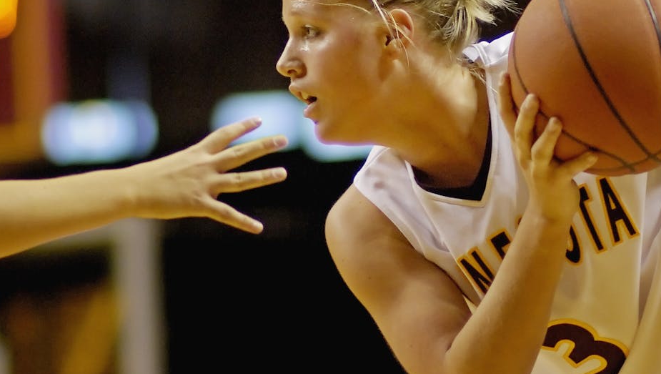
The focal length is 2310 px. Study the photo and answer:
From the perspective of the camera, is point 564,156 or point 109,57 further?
point 109,57

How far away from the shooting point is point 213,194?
4.48 meters

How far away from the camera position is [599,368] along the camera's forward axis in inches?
189

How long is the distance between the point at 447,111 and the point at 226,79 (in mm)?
12799

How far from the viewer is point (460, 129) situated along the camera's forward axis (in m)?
4.90

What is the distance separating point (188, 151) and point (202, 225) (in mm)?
14356

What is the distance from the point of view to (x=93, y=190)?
4.15 meters

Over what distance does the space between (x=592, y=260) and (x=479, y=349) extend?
1.98 feet

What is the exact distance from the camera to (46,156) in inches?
688

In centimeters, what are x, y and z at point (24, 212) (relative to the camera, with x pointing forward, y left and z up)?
(405, 54, -5)

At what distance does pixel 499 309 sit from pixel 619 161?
34 centimetres

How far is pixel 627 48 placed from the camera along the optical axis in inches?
157

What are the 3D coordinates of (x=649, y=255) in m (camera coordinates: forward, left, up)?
(4.75, -0.66, -0.14)

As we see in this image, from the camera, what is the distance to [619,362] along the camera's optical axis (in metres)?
4.80

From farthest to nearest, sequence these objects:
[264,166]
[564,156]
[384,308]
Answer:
[264,166] > [384,308] > [564,156]

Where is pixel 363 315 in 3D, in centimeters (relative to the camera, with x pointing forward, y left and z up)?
(1937, -28, -108)

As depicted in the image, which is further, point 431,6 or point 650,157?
point 431,6

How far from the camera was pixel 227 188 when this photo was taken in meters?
4.47

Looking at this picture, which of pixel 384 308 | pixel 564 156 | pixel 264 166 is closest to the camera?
pixel 564 156

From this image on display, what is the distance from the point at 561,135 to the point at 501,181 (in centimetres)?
80

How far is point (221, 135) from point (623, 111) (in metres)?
0.93

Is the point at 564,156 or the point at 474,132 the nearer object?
the point at 564,156

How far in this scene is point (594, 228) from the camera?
4647mm
